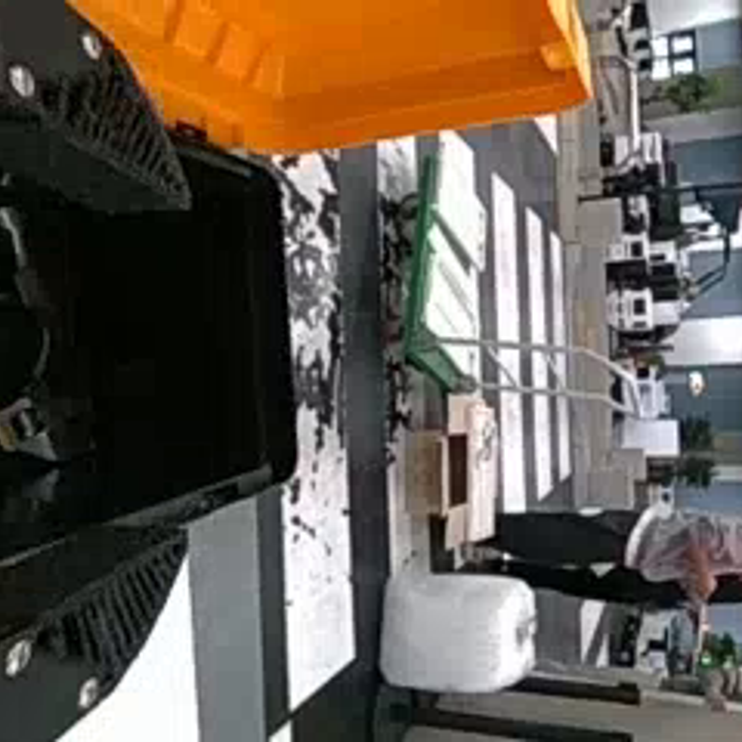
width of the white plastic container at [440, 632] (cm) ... 53
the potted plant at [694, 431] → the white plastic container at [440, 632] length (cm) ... 1070
